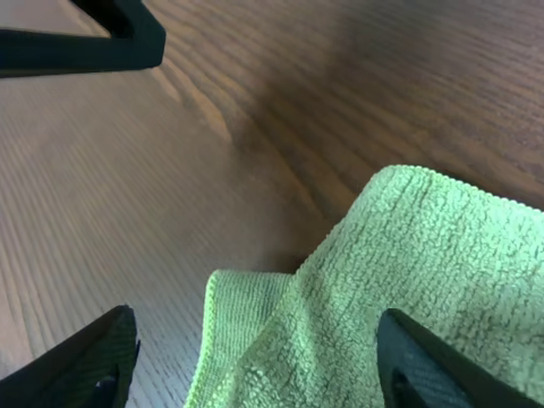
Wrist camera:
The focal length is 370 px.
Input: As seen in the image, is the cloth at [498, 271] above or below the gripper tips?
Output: above
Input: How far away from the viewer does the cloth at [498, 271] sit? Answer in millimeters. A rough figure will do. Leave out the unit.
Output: 133
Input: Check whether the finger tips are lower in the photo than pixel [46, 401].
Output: no
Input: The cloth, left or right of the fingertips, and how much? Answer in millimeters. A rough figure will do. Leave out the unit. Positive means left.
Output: -89
